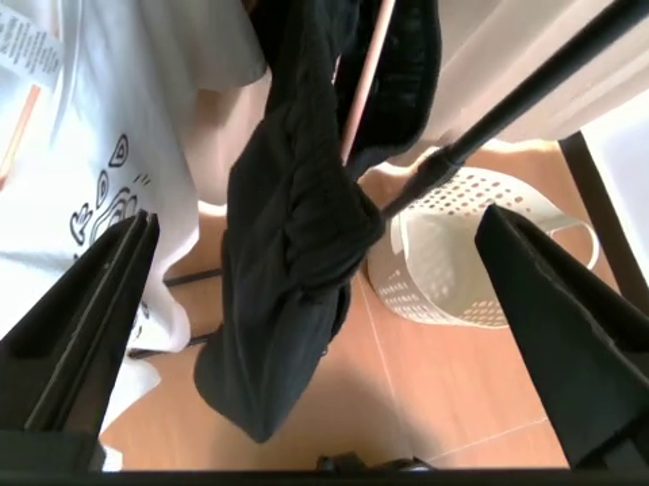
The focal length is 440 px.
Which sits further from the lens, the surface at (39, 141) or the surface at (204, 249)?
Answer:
The surface at (204, 249).
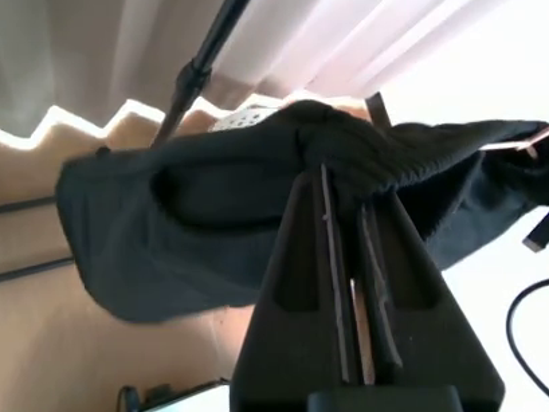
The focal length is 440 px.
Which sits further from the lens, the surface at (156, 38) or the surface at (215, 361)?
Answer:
The surface at (215, 361).
